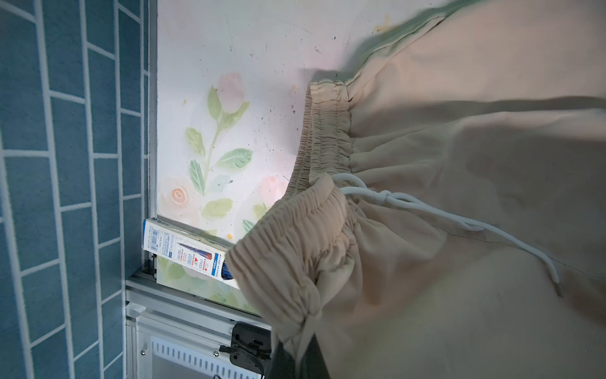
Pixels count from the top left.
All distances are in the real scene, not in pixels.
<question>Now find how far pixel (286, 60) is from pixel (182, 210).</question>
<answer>Approximately 24.8 cm.</answer>
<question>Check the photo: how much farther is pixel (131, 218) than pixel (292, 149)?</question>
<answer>Approximately 8.2 cm.</answer>
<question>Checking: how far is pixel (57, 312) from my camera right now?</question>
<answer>Approximately 28.1 cm.</answer>
